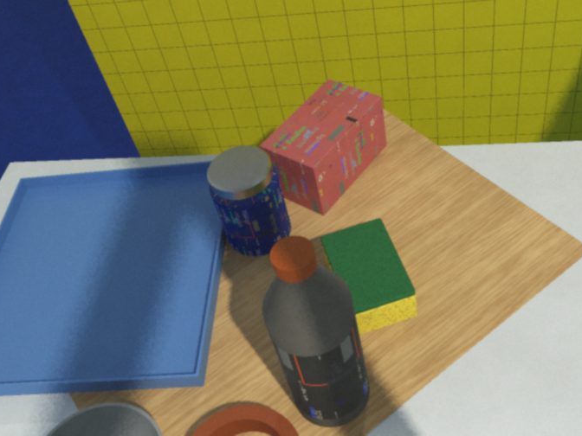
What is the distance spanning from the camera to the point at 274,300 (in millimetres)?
489

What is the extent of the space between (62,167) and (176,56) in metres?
0.325

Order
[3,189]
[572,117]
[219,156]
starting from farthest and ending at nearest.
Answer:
[572,117] → [3,189] → [219,156]

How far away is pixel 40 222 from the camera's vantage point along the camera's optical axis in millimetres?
812

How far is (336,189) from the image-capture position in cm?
74.4

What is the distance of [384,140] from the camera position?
2.587ft

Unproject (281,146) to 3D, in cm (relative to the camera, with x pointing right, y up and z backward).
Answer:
(-1.0, 7.3, -72.1)

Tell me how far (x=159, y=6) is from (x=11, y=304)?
520mm

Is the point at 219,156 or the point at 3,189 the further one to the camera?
the point at 3,189

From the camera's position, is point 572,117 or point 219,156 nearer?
point 219,156

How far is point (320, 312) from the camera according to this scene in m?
0.481

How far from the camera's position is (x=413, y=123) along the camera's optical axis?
1157 mm

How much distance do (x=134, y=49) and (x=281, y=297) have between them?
2.472 feet

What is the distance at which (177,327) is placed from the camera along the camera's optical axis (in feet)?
2.230

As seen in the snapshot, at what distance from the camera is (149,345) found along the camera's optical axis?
26.44 inches

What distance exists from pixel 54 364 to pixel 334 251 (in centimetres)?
28.7

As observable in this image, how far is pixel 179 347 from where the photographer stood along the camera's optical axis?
664 mm

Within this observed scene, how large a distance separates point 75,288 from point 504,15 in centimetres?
68.3

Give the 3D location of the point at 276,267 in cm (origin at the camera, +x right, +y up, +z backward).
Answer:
(-0.9, -3.3, -46.1)

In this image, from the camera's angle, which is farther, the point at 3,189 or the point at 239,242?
the point at 3,189

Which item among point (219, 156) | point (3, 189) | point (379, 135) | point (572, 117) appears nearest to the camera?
point (219, 156)

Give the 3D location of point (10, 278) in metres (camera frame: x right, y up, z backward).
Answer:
(-0.298, -0.064, -0.763)

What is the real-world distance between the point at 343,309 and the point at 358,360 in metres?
0.069
